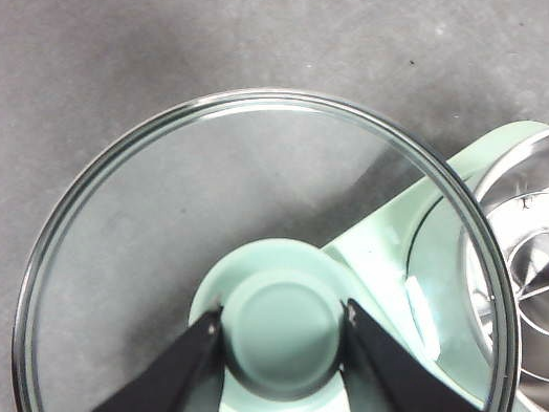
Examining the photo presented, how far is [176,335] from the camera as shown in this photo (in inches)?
13.67

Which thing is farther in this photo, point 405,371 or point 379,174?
point 379,174

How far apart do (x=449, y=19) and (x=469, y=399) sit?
0.306 meters

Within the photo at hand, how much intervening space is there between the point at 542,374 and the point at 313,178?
0.198 meters

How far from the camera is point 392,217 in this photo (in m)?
0.311

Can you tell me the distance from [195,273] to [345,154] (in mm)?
149

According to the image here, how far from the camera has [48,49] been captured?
0.390m

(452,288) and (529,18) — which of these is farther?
(529,18)

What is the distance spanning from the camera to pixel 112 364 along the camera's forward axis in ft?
1.122

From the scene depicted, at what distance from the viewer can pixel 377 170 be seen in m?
0.375

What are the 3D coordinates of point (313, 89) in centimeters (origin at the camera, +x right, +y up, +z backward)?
(3.2, 9.5, -38.8)

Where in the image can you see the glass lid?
[149, 224]

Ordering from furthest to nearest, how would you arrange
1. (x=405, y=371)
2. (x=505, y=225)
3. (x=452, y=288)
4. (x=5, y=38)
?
(x=5, y=38) > (x=505, y=225) > (x=452, y=288) > (x=405, y=371)

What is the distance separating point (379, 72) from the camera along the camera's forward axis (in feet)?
1.288

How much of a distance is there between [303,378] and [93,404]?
282 millimetres

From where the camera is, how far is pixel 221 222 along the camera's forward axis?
0.365m

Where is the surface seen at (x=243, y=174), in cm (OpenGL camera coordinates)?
(-2.4, 2.5, -37.3)

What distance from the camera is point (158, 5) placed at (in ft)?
1.316
